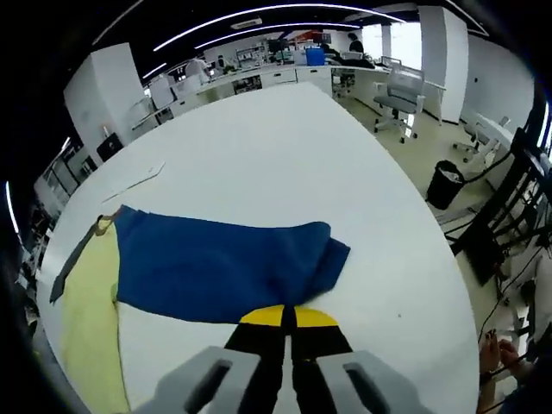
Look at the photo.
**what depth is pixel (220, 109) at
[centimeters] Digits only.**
58.8

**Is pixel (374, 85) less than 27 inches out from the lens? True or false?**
False.

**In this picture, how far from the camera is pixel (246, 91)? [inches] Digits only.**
142.3

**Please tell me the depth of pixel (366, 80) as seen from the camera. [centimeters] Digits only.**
195.3

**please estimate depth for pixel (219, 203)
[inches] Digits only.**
9.6

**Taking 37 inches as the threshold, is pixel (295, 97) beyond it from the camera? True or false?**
False.

